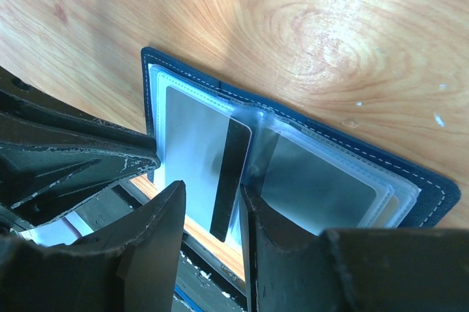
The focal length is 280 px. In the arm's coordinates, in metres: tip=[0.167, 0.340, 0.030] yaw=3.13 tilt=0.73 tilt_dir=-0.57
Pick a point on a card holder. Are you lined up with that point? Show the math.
Card holder: at (234, 138)
Where the gripper would land if it went straight down: (221, 180)
Gap right in the image ≈ 0.008 m
Gap up in the image ≈ 0.028 m
Image right, in the arm's axes = (cos(yaw), sin(yaw)) = (cos(3.13), sin(3.13)) = (-1.000, 0.012)
Image up, in the arm's axes = (-sin(yaw), cos(yaw)) = (-0.012, -1.000)
Move = gap right · image right + gap up · image up = 0.008 · (-1.000, 0.012) + 0.028 · (-0.012, -1.000) = (-0.008, -0.028) m
New position = tip + move = (0.167, 0.340) + (-0.008, -0.028) = (0.159, 0.312) m
Length of the move = √((-0.008)² + (-0.028)²) = 0.029 m
Lined up (within 0.02 m)? 0.029 ≥ 0.02, so no
